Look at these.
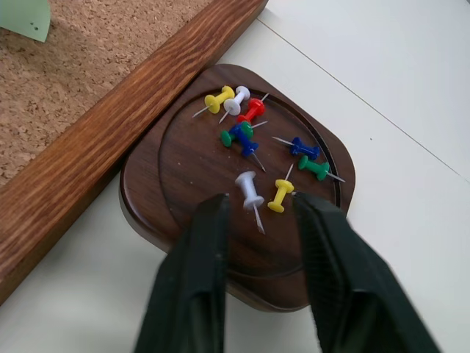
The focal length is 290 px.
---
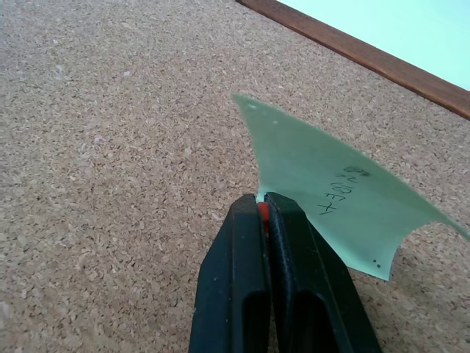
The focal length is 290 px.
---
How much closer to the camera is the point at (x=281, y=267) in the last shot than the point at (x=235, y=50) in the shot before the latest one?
9.5 centimetres
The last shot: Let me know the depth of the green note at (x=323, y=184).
9.6 centimetres
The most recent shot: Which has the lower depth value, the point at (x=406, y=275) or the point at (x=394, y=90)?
The point at (x=406, y=275)
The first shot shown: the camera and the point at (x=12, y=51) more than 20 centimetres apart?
No
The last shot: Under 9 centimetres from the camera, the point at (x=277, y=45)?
No
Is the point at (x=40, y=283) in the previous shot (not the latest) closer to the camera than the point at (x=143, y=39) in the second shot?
Yes
